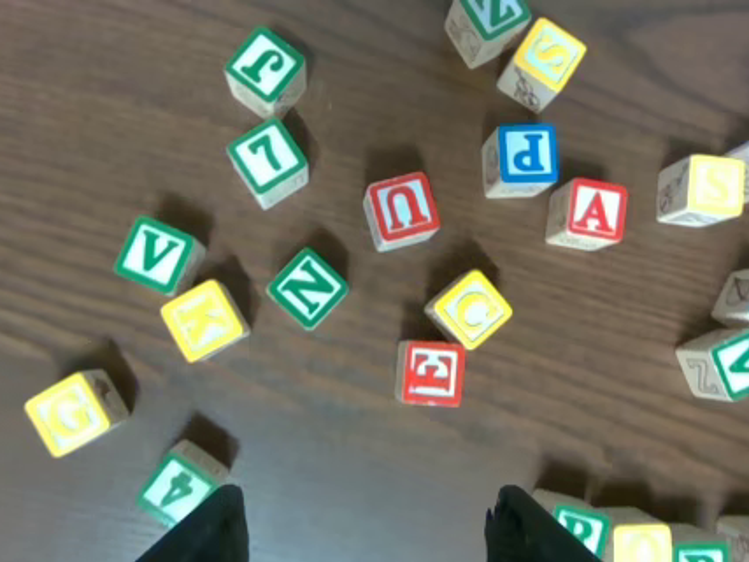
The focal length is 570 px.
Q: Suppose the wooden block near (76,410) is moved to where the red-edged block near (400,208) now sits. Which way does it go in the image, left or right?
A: Right
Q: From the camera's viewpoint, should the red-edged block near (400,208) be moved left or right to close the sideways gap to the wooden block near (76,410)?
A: Left
